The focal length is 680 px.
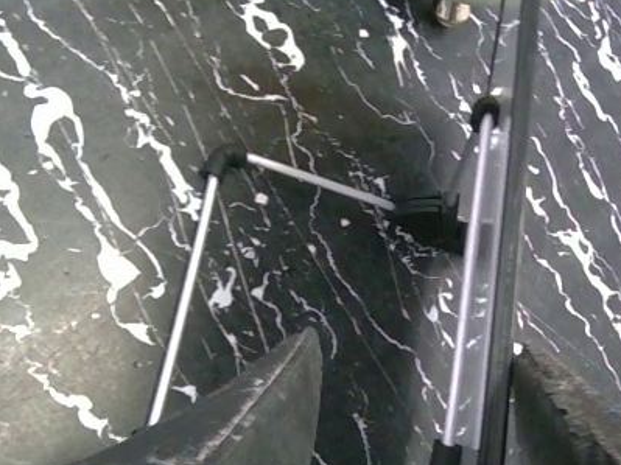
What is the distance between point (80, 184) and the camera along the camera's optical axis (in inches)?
12.27

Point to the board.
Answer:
[505, 277]

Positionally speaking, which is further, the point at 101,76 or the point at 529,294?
the point at 529,294

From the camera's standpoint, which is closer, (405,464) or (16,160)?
(16,160)

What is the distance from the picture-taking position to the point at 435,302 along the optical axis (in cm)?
38.4

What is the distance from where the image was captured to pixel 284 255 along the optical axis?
0.35 metres

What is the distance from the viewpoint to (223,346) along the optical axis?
1.048 feet

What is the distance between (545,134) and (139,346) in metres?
0.32

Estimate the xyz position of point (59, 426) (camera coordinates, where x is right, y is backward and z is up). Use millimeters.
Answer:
(-97, -280, -77)

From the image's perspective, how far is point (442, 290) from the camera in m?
0.39

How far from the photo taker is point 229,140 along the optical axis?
0.35 m

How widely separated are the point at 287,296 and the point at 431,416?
4.14 inches

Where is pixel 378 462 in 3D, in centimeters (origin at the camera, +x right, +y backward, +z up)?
(3.5, -33.8, -11.8)

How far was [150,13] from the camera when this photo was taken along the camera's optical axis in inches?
13.88

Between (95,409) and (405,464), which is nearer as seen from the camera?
(95,409)

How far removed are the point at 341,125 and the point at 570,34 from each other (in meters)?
0.25

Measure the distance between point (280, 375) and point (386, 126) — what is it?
0.30m

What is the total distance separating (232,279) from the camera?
0.33 m
